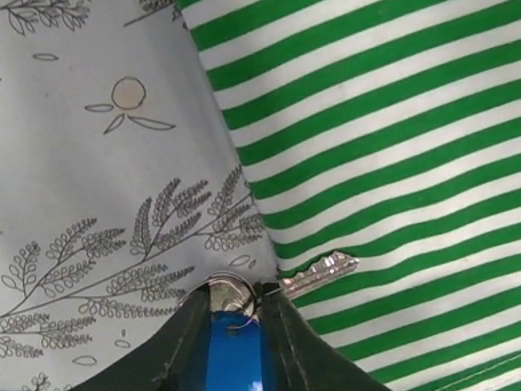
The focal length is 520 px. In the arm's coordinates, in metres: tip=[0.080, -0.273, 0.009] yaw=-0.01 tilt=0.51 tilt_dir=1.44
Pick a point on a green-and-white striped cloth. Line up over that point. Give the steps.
Green-and-white striped cloth: pixel (442, 84)
Spot straight below the gripper: (231, 305)
Offset right in the image ≈ 0.051 m
Offset up in the image ≈ 0.062 m
Image right, in the arm's axes = (cos(yaw), sin(yaw)) = (cos(-0.01), sin(-0.01)) = (1.000, -0.010)
Image up, in the arm's axes = (-sin(yaw), cos(yaw)) = (0.010, 1.000)
Move = offset right · image right + offset up · image up = 0.051 · (1.000, -0.010) + 0.062 · (0.010, 1.000) = (0.052, 0.061) m
Target = tip + move = (0.080, -0.273) + (0.052, 0.061) = (0.132, -0.212) m
Distance to move = √(0.052² + 0.061²) = 0.080 m
Lined up before the move (within 0.02 m)? 0.080 ≥ 0.02, so no
